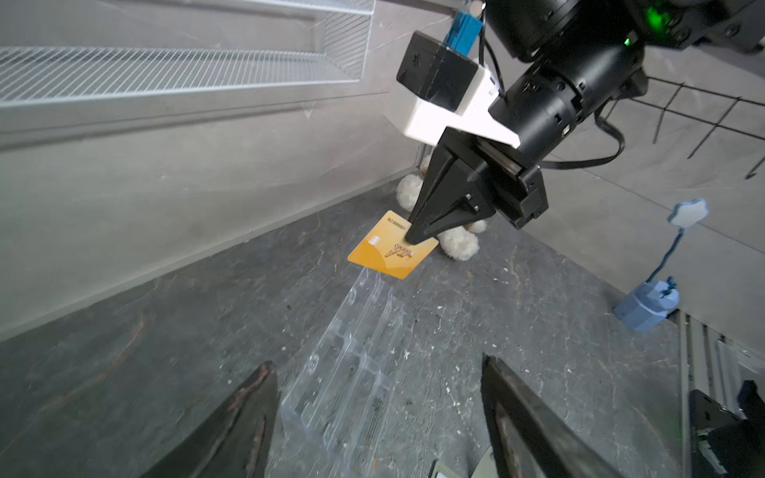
- Where is the gold-orange credit card at (389, 254) left-right relative to the gripper fingers, and how far? In mm, please.
- 7mm right
- How far should I advance the hand so its fingertips are level with the gold-orange credit card at (389, 254)? In mm, please.
- ~145mm
